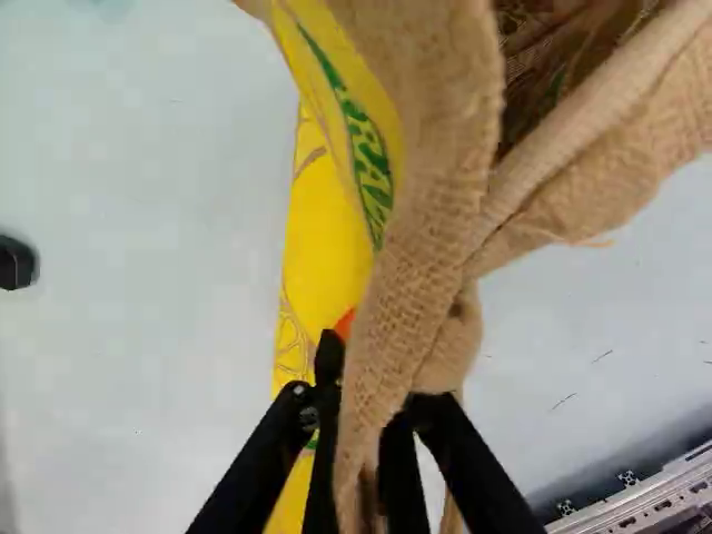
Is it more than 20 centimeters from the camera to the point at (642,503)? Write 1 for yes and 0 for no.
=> 1
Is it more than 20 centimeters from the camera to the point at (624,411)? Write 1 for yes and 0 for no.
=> 1
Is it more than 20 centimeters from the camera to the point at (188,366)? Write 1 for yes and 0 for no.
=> 1
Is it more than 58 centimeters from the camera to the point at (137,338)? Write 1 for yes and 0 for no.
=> 0
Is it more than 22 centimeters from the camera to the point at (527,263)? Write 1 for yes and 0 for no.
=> 1
